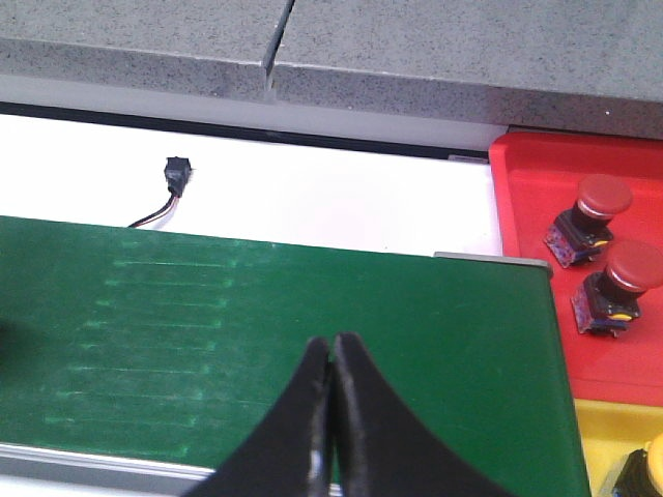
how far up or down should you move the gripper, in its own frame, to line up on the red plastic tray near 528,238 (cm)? down 8.5 cm
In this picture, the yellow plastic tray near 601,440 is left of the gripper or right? right
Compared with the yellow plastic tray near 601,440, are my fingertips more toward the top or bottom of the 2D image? top
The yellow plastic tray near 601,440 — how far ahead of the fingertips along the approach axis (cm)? 17.1 cm
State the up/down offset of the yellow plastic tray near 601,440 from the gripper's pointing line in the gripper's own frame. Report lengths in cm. down 17.2 cm
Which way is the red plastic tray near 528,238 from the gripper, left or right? right
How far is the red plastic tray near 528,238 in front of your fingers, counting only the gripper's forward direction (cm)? 31.5 cm
